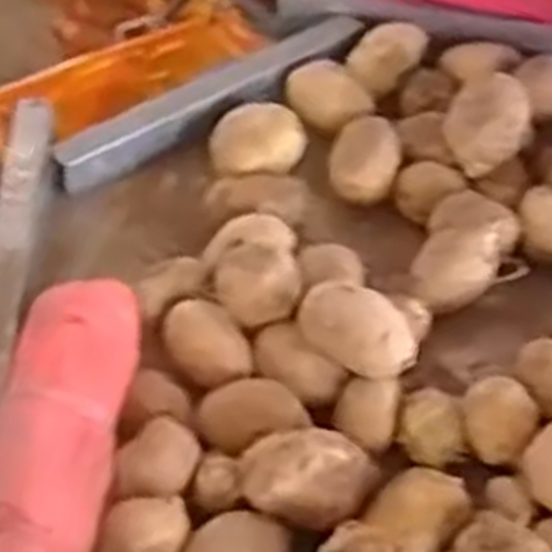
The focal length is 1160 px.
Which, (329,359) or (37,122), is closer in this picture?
(329,359)

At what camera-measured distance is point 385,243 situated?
0.93 metres

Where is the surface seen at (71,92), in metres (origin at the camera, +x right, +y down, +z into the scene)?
(-0.208, -0.187, 1.170)

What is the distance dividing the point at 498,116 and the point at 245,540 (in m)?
0.38

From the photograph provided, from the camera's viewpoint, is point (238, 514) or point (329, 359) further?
point (329, 359)

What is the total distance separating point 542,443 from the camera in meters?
0.72

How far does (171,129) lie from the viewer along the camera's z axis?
3.044ft

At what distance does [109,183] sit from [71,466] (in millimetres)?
306

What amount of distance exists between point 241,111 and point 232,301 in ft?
0.69

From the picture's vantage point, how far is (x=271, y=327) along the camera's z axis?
0.78 m

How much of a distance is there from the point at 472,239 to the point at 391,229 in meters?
0.12

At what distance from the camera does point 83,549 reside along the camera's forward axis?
64.4cm

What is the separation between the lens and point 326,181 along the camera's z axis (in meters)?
0.94

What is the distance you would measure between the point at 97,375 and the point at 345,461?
0.522 ft

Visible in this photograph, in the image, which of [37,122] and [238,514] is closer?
[238,514]

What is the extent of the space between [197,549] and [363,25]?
52.3 centimetres

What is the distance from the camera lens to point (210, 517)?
68.5 centimetres

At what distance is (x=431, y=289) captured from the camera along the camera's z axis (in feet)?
2.70

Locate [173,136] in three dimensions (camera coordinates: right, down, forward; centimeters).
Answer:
(-8.3, -11.2, 93.1)

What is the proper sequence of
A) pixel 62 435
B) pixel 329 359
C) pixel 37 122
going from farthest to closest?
1. pixel 37 122
2. pixel 329 359
3. pixel 62 435

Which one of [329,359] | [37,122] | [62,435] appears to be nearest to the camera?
[62,435]

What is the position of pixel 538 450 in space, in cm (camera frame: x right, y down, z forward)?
(15.9, 10.6, 72.2)

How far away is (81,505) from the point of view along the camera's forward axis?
655 mm
